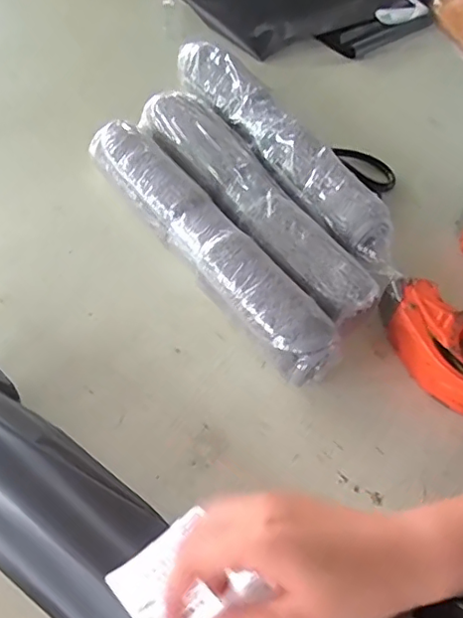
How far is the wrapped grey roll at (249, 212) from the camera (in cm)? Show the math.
Edge pixels: (154, 95), (363, 310)
Real size ≈ 35.6 cm
Size in the image = √((363 − 154)² + (310 − 95)²) = 300 px
Focal length ≈ 570 px
Distance from the camera = focal length × real size ÷ size in the image = 570 × 35.6 ÷ 300 = 67.6 cm
